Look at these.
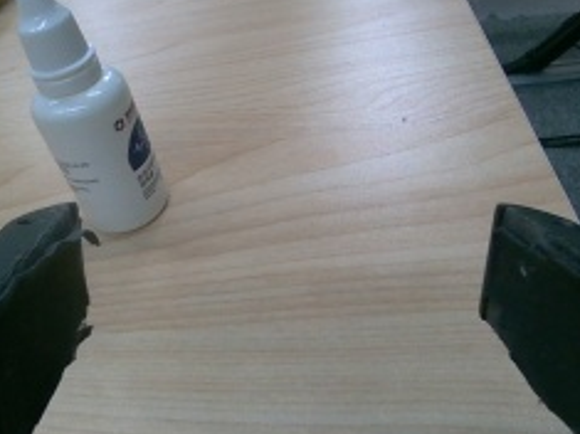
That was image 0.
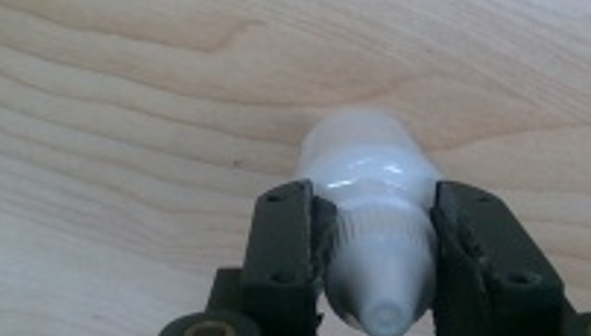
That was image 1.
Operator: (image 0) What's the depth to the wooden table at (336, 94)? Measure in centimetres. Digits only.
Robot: 22.5
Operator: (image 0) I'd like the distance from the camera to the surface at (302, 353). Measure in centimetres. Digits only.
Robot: 14.1
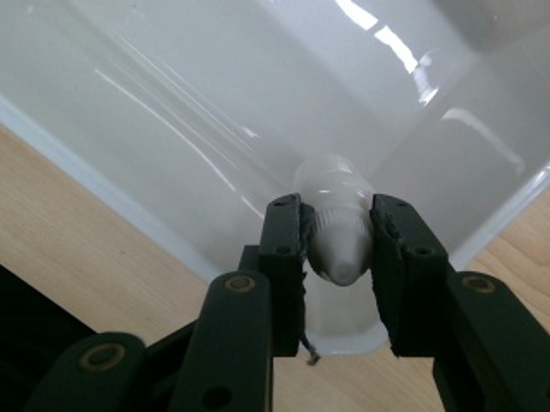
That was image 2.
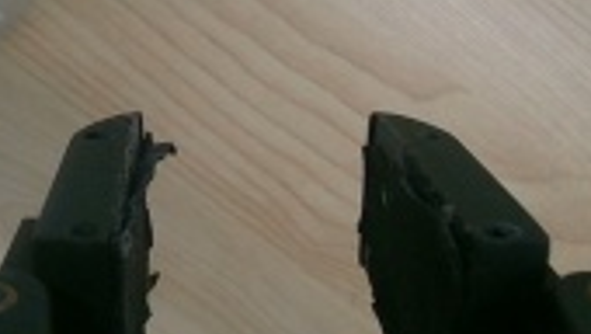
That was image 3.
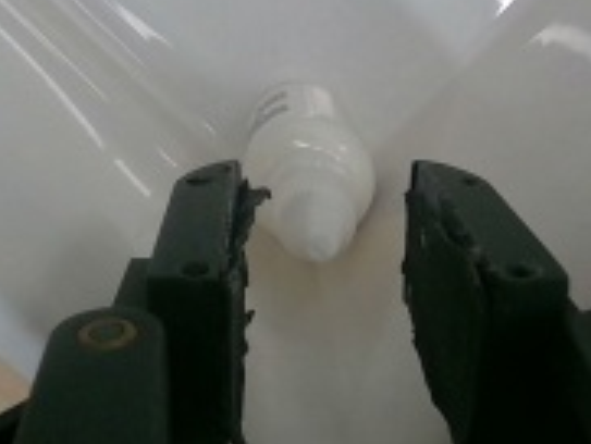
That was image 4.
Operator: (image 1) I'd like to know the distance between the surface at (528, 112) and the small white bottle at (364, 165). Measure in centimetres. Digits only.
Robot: 9.6
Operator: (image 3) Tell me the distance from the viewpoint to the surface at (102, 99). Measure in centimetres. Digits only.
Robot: 25.4
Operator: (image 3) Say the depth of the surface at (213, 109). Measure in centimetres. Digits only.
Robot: 26.0
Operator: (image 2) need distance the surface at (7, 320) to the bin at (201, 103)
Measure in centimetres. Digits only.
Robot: 31.2
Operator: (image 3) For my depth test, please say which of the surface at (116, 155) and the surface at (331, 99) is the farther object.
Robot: surface at (331, 99)
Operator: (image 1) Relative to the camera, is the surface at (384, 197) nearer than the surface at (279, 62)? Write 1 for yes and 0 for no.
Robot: 1
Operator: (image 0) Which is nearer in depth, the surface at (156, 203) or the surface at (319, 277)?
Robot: surface at (319, 277)
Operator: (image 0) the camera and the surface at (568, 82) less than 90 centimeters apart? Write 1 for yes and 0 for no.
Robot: 0
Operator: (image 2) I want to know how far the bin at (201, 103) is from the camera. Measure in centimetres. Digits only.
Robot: 22.7
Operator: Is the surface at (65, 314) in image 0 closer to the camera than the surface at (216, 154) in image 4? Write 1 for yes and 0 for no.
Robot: 1
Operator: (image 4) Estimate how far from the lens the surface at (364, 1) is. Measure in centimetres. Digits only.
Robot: 20.0
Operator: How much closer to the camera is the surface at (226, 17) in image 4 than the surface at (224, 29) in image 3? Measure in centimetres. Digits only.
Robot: 5.4
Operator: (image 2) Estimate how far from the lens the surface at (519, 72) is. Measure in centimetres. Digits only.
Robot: 15.5
